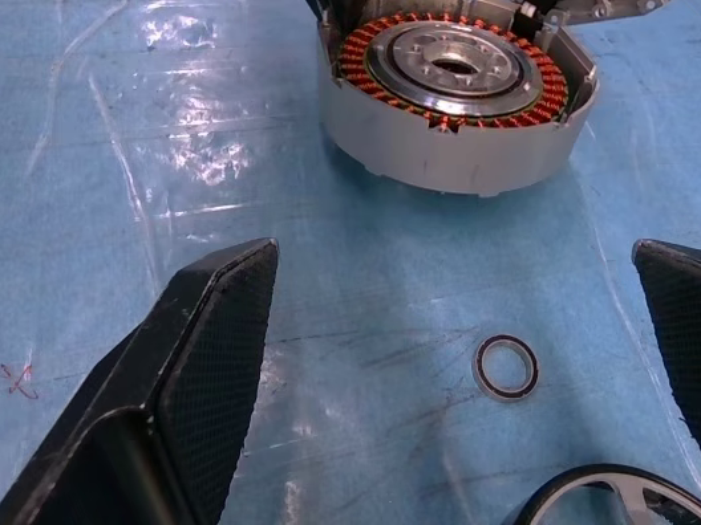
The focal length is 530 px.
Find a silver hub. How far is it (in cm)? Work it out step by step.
Location: (449, 68)
Edge pixels: (368, 48), (541, 91)
Size in pixels = √((541 − 368)² + (91 − 48)²) = 178 px
True size ≈ 5.7 cm
Distance from the camera = focal length × true size / size in pixels = 530 × 5.7 / 178 = 17.0 cm
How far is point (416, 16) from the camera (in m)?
0.19
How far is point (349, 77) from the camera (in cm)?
16.0
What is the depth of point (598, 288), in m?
0.18
